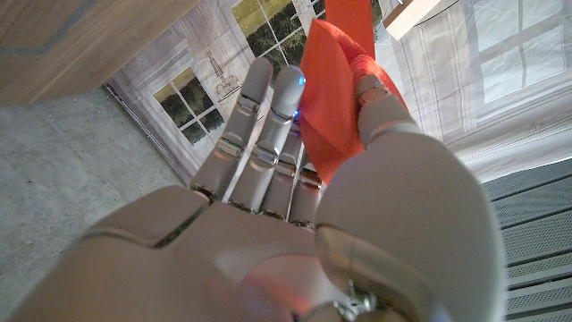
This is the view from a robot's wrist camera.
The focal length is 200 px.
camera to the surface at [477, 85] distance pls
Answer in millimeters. Approximately 557 millimeters.
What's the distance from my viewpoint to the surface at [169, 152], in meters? 0.75 meters from the camera.
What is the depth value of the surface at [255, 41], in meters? 0.56 meters or so.
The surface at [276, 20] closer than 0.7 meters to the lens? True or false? true
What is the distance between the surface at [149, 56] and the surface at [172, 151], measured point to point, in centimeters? Straight line: 29 centimeters.
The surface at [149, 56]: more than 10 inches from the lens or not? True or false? true
